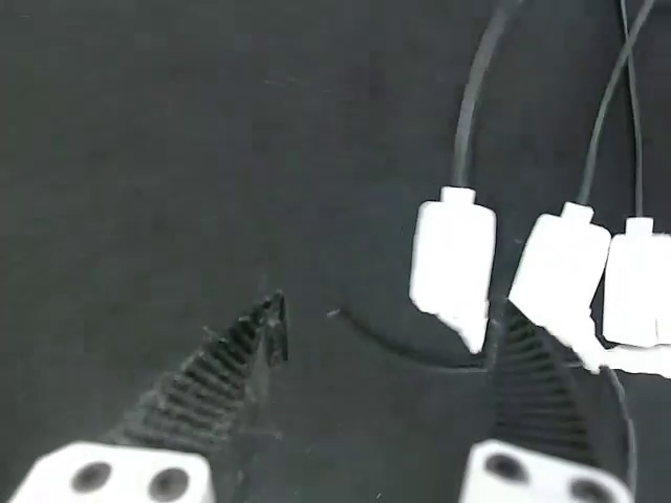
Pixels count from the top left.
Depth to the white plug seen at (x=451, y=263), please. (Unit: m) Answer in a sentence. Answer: I'd estimate 0.214 meters.
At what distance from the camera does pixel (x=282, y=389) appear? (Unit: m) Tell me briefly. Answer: Depth: 0.247 meters.
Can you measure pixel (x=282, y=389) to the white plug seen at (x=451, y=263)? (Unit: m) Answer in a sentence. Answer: They're about 0.109 meters apart.
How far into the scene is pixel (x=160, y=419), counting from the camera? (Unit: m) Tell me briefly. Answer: About 0.086 meters.
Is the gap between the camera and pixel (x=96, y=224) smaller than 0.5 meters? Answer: Yep.
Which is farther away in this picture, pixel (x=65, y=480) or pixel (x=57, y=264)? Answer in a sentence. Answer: Pixel (x=57, y=264) is further.
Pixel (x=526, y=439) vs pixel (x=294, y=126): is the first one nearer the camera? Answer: Yep.
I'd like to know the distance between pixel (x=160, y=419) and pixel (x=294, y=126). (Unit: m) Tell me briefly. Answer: Approximately 0.156 meters.
